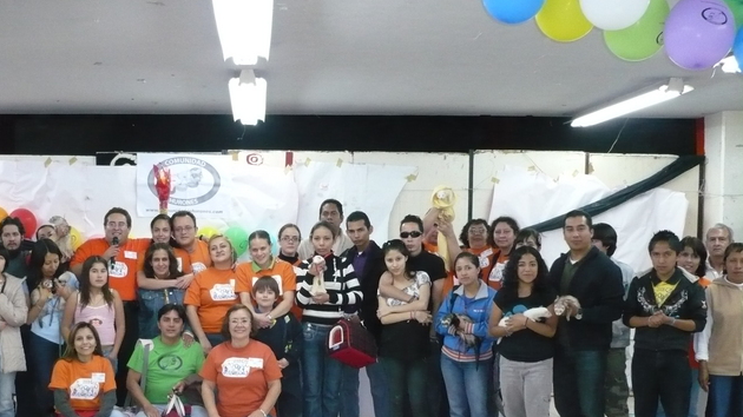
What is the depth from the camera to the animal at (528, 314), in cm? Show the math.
Edge pixels: (498, 323), (552, 314)
Real span across the line of sight: about 33.4 cm
Apparent span = sqrt((552 - 498)^2 + (323 - 314)^2) = 55 px
Focal length: about 950 px
Distance = focal length * real span / apparent span = 950 * 33.4 / 55 = 576.9 cm
